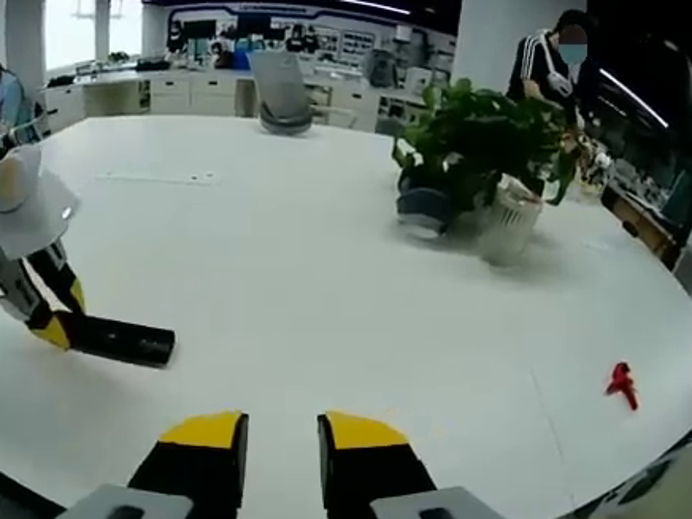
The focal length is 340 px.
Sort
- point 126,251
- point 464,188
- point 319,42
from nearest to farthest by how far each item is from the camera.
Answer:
point 126,251 → point 464,188 → point 319,42

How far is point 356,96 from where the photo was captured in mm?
2560

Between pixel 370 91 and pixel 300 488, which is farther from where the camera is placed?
pixel 370 91

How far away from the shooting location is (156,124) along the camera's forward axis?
907 mm

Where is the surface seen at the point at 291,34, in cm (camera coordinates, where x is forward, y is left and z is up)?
(447.1, 71.1, 363.9)

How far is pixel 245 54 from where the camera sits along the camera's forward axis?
279.5 centimetres

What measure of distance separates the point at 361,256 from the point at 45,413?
43.7 cm

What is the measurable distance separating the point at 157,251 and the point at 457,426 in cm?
41.9

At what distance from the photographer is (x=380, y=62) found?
2.85 metres

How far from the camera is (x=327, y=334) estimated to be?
353mm

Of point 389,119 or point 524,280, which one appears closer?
point 524,280

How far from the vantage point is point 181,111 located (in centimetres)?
242.3

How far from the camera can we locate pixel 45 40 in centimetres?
239.1

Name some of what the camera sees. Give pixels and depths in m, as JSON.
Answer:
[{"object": "potted plant", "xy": [483, 151], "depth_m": 0.533}]

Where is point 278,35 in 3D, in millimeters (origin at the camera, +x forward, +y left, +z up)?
(4444, 914, 3611)

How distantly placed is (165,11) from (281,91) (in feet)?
18.21

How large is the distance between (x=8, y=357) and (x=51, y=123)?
143.85 inches

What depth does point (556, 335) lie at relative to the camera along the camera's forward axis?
43.0cm
